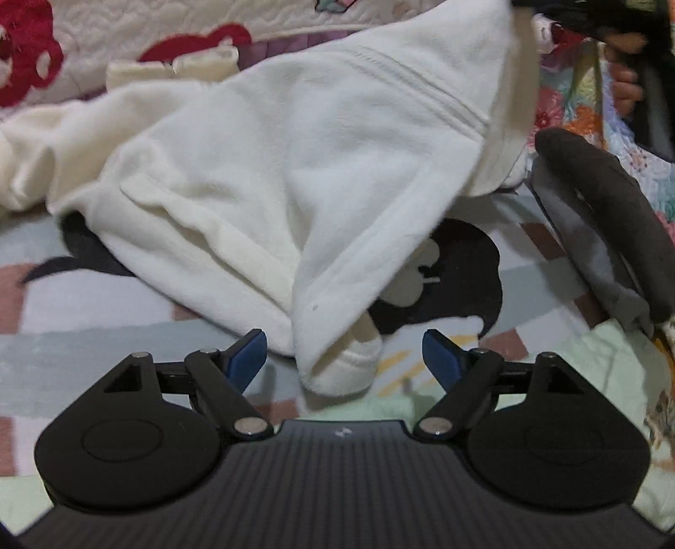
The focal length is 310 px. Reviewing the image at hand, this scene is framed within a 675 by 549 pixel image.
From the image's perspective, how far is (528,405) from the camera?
0.201 ft

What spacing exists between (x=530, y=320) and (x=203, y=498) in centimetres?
29.4

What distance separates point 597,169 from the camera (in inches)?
13.00

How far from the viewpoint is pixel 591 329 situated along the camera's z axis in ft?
0.890

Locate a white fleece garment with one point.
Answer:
[295,160]

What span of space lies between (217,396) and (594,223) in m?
0.473

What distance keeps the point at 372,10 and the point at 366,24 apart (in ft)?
0.087

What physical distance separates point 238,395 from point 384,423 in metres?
0.037

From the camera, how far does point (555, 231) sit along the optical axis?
0.407m

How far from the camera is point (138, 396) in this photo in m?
0.062

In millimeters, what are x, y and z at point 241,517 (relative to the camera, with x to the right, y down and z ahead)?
(-16, 41, 37)

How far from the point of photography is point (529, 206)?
432 millimetres

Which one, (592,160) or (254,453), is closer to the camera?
(254,453)

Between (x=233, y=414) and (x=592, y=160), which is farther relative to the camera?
(x=592, y=160)

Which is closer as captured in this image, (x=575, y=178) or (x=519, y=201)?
(x=575, y=178)

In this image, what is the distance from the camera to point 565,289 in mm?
311

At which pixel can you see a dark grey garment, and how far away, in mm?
(602, 220), 317 mm

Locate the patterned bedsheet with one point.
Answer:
(85, 333)

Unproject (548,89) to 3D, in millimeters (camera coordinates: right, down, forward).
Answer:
(464, -389, 516)

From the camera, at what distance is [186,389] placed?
3.29 inches
